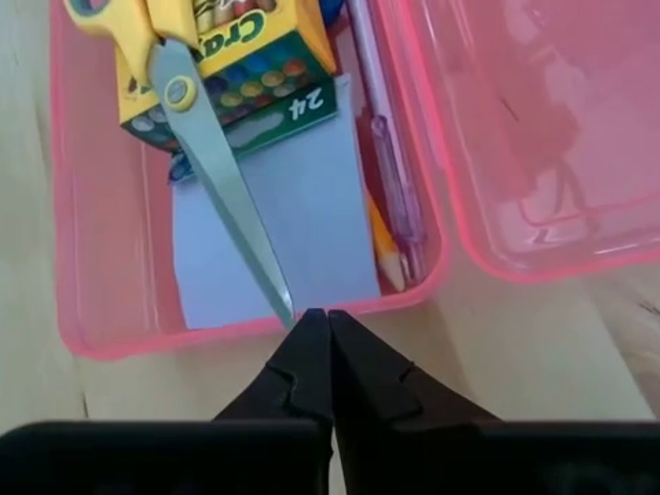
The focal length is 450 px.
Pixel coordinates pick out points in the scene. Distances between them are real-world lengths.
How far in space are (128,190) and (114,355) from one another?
0.071m

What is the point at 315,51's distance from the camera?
14.0cm

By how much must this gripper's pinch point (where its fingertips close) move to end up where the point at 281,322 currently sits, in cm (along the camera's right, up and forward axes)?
(-1.7, -0.5, 3.6)

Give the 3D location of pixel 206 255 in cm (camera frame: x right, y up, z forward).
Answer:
(-4.4, -0.3, 15.6)

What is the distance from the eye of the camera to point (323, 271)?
0.142m

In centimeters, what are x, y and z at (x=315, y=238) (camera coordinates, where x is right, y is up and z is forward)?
(-0.5, 0.3, 14.4)

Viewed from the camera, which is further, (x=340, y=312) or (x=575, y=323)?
(x=575, y=323)

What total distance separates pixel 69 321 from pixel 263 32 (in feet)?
0.471

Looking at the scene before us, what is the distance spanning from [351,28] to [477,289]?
4.20 inches

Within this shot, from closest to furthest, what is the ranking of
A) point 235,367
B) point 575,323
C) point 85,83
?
point 575,323
point 235,367
point 85,83

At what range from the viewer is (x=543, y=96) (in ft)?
0.499

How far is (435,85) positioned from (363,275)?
2.95 inches

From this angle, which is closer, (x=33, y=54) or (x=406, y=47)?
(x=406, y=47)

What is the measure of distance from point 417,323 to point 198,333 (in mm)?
77

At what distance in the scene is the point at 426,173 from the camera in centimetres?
15.3

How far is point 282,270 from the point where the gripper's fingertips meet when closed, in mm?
40

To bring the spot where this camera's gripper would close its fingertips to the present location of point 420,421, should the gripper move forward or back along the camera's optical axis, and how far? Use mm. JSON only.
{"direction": "back", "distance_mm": 51}

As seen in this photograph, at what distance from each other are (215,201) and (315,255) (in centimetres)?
3.6

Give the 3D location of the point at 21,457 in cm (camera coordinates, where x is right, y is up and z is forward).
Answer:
(-2.4, -1.7, 3.3)

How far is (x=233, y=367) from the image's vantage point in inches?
6.28

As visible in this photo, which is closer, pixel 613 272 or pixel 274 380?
pixel 274 380

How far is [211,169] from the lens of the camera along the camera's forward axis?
135 millimetres

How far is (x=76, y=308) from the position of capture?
0.603ft

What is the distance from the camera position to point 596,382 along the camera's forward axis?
0.432ft

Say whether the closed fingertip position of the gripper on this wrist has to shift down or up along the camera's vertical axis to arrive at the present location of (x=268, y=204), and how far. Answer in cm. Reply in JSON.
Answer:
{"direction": "up", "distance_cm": 3.4}

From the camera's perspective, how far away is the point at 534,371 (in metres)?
0.136

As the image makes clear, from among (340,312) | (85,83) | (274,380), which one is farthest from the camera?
(85,83)
